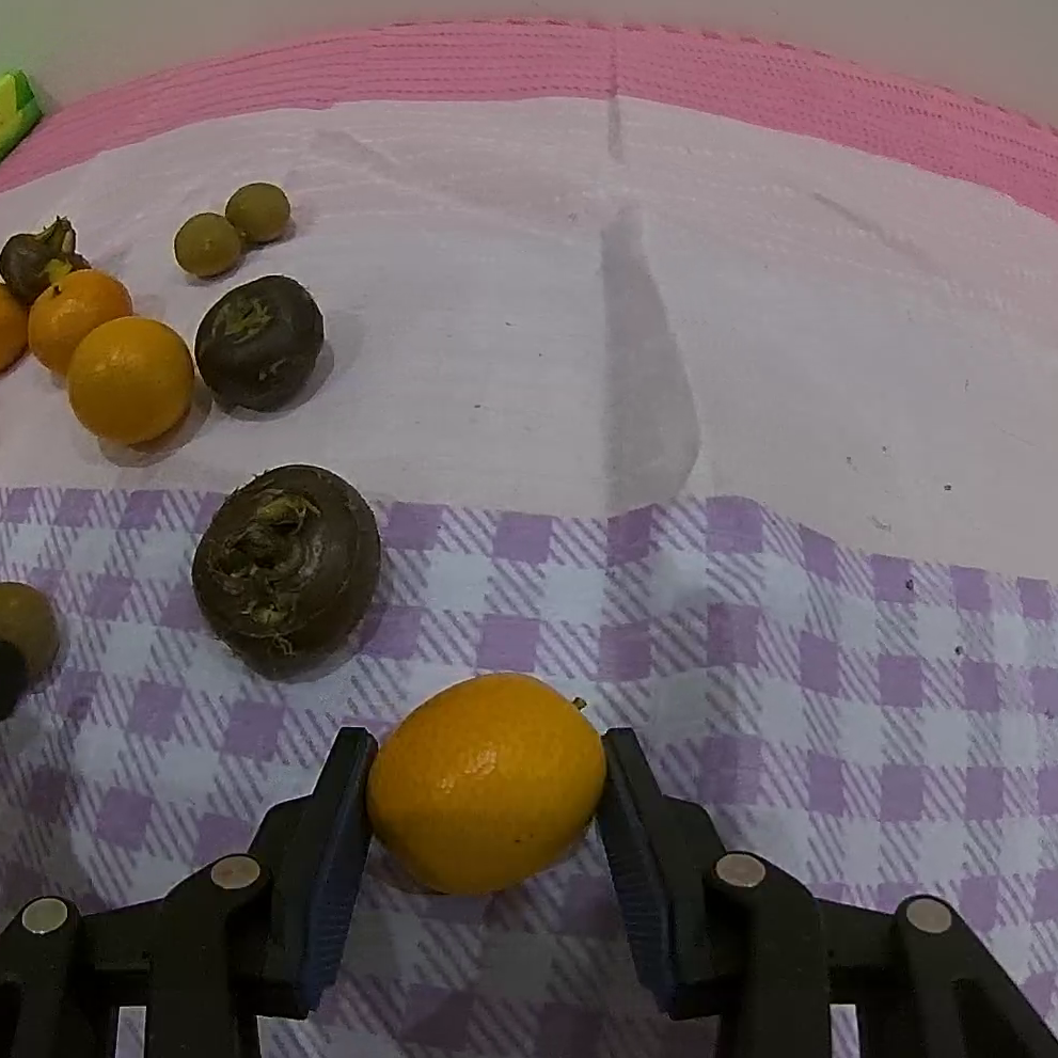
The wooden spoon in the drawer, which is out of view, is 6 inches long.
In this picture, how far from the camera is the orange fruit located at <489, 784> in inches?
3.7
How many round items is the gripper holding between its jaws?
Just one
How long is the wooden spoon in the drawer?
The wooden spoon is 6 inches long.
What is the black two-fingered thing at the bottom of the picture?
A gripper
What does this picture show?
A black gripper holds an orange-yellow fruit above a purple-and-white checked cloth, with more orange, dark brown and small greenish round items lying nearby.
